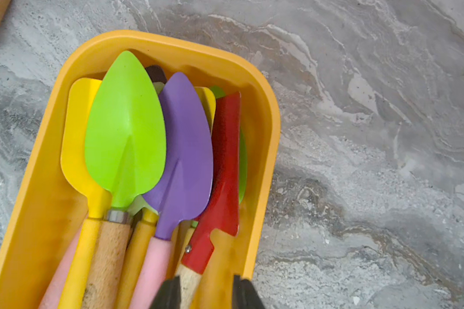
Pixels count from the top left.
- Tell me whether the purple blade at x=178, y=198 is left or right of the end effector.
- Left
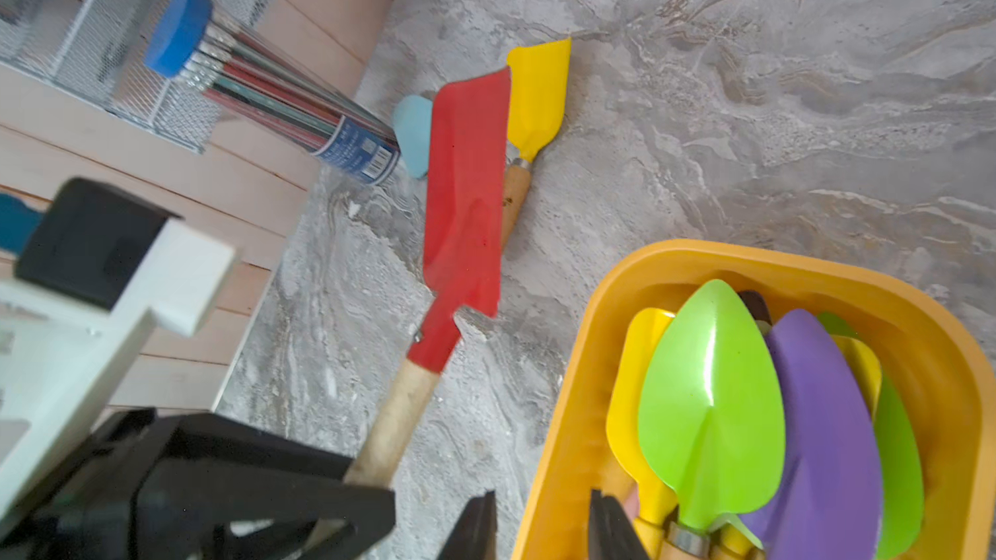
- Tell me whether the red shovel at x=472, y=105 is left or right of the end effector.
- Left
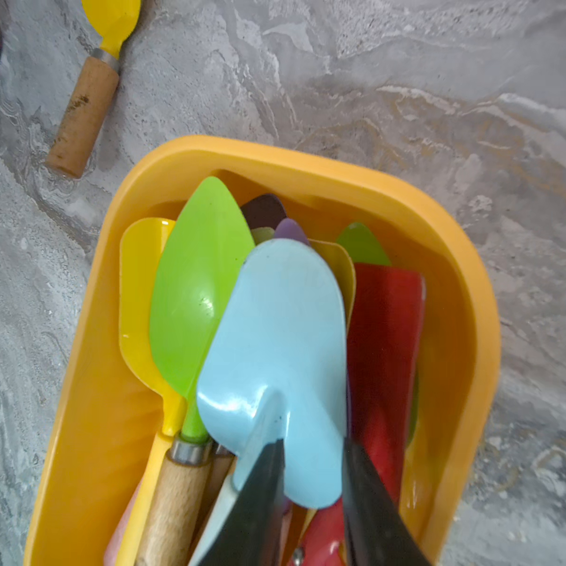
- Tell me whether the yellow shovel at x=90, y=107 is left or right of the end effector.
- Left
